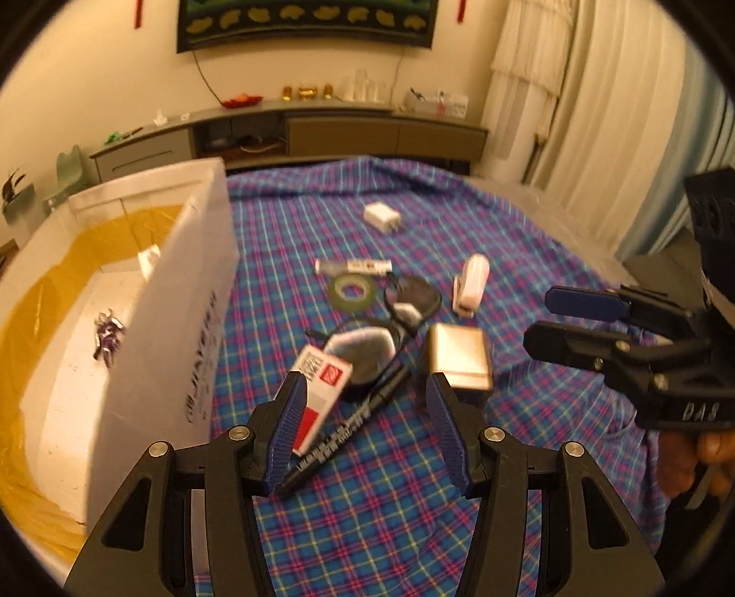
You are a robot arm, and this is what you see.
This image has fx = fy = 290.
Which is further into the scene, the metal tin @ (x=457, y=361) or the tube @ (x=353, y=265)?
The tube lies farther out.
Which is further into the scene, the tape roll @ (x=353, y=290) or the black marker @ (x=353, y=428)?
The tape roll lies farther out.
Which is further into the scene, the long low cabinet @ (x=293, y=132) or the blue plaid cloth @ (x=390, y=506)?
The long low cabinet lies farther out.
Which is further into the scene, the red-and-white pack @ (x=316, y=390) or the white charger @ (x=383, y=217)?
The white charger lies farther out.
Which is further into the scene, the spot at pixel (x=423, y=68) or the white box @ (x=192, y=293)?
The spot at pixel (x=423, y=68) lies farther out.
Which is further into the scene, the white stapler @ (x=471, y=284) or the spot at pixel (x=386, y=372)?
The white stapler @ (x=471, y=284) lies farther out.
